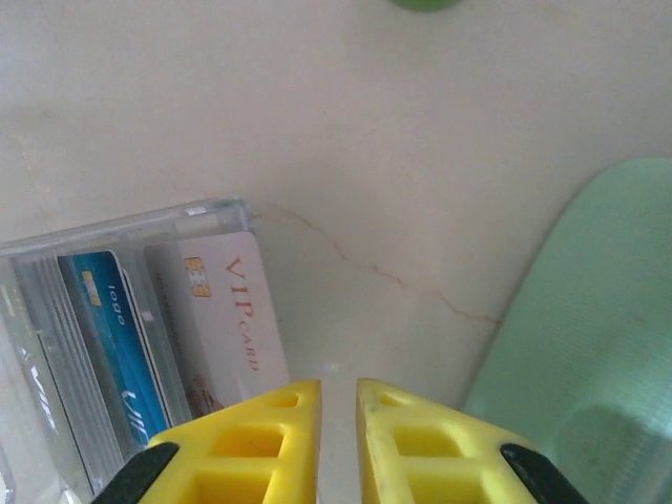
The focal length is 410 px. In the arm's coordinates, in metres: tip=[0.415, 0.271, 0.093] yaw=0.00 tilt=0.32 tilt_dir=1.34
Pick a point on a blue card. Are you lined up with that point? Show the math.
Blue card: at (97, 270)
Spot straight below the gripper: (325, 307)
Error right in the picture ≈ -0.065 m
Error up in the picture ≈ 0.025 m
Picture right, in the arm's axes = (cos(yaw), sin(yaw)) = (cos(0.00), sin(0.00)) = (1.000, 0.000)
Picture up, in the arm's axes = (-sin(yaw), cos(yaw)) = (0.000, 1.000)
Move = error right × picture right + error up × picture up = -0.065 × (1.000, 0.000) + 0.025 × (0.000, 1.000) = (-0.065, 0.025) m
Target = tip + move = (0.415, 0.271) + (-0.065, 0.025) = (0.350, 0.296) m
Length of the move = √((-0.065)² + 0.025²) = 0.070 m
Lined up (within 0.02 m)? 0.070 ≥ 0.02, so no
